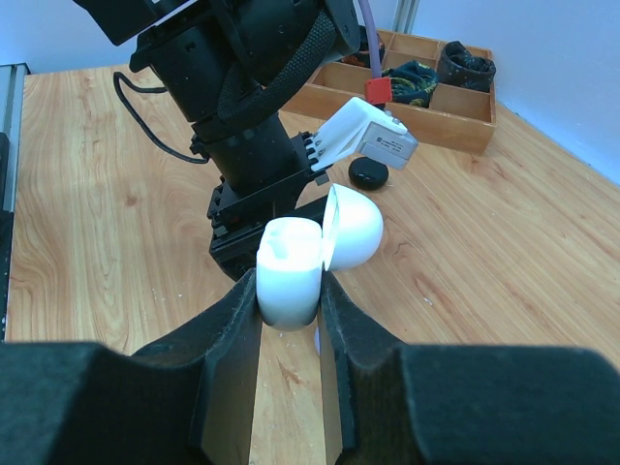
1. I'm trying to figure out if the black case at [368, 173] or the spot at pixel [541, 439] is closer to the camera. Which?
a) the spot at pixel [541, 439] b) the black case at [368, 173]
a) the spot at pixel [541, 439]
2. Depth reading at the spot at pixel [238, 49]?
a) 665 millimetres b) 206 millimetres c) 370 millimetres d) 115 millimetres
b) 206 millimetres
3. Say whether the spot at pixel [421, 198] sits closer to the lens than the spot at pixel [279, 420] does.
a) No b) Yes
a) No
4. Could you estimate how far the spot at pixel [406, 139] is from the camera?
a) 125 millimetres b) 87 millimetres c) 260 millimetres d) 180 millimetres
c) 260 millimetres
